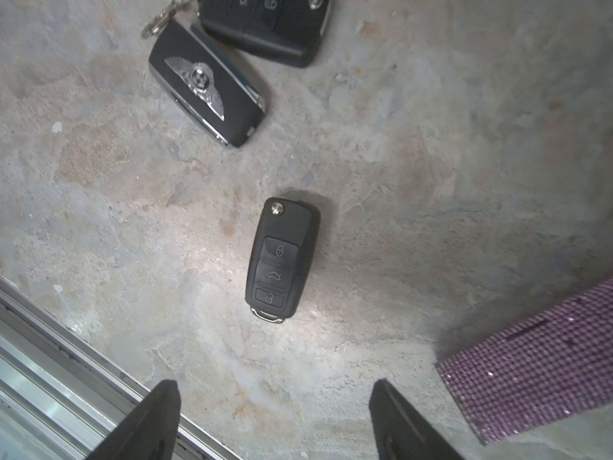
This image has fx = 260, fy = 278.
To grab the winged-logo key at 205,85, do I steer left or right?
Left.
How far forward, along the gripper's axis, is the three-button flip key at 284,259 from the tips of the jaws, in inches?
Around 2.4 in.
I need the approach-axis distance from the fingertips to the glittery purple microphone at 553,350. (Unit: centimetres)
Around 1.8 cm.
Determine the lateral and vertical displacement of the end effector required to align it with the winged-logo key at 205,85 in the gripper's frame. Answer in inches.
Left by 1.5 in / up by 3.8 in.
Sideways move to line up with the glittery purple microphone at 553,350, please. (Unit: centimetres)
Right by 12.0 cm.
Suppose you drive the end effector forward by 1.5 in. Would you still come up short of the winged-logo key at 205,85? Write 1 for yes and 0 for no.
1
